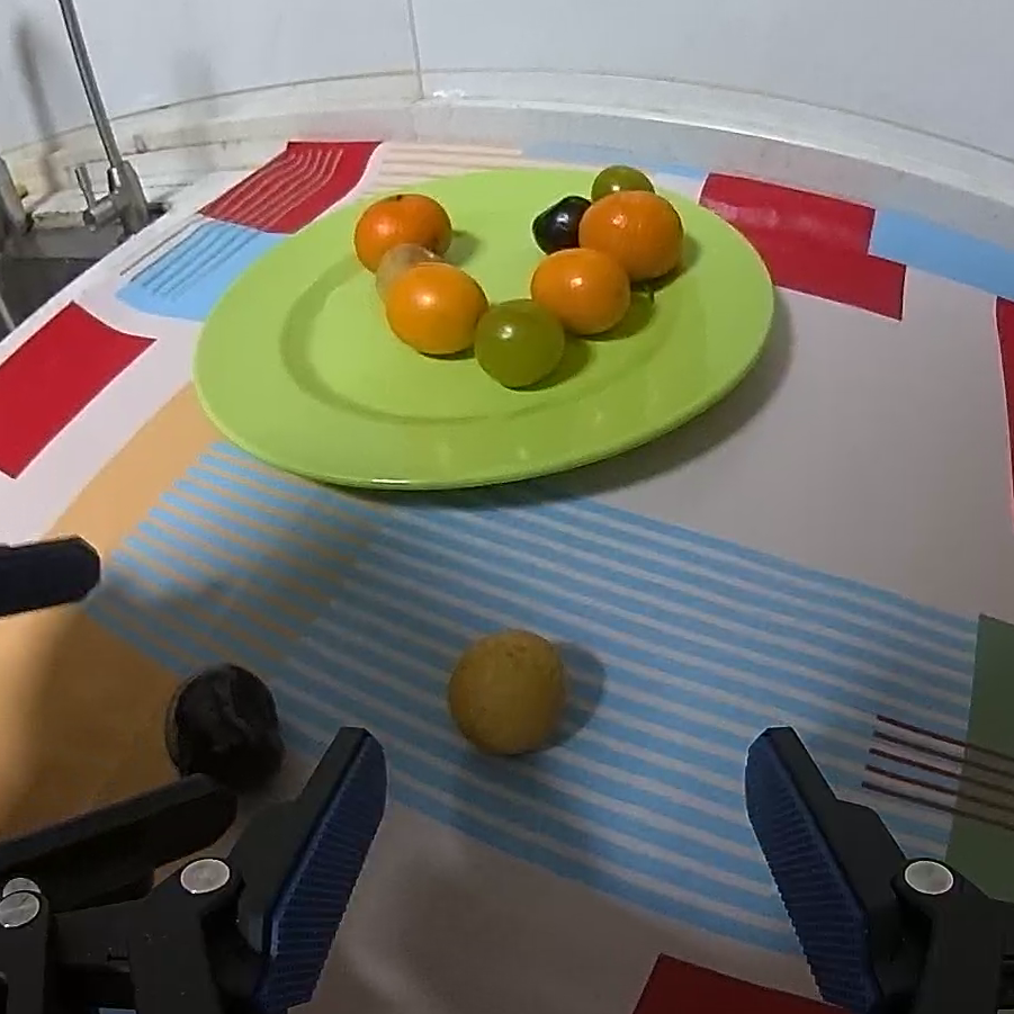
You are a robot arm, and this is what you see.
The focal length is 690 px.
1. Suppose the dark fruit @ (222, 717) stays put and the tan round fruit @ (505, 690) is blown toward it. Would the tan round fruit @ (505, 690) drift to the right in the photo?
(a) no (b) yes
a
2. Would shifting the dark fruit @ (222, 717) a little to the right in the picture bring it closer to the tan round fruit @ (505, 690) there?
(a) yes (b) no
a
3. Suppose the green plate @ (667, 406) gets nudged to the left in the picture; would it end up more centred?
(a) yes (b) no
a
